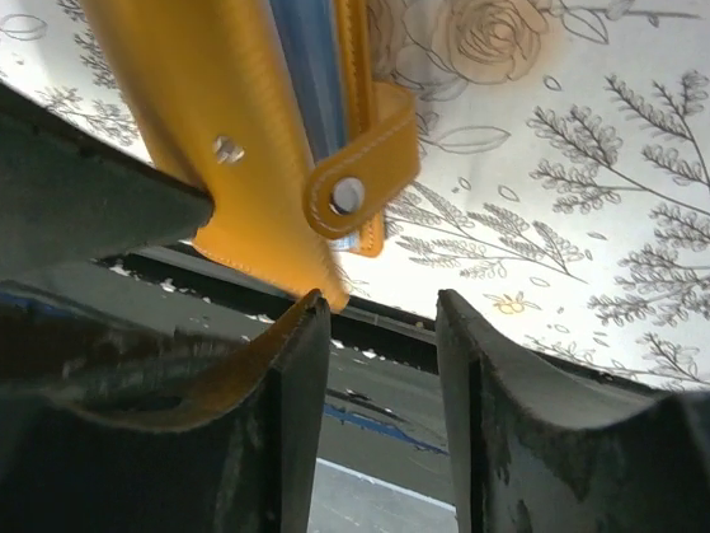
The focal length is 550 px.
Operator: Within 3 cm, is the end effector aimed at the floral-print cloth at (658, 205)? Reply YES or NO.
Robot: NO
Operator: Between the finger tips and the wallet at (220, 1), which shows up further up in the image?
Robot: the wallet at (220, 1)
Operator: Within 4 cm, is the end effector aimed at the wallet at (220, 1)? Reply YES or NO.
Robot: NO
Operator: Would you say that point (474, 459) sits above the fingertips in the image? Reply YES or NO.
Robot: NO
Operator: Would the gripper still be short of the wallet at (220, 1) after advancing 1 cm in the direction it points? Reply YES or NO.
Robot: YES
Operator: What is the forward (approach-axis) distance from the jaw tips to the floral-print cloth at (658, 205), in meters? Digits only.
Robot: 0.020
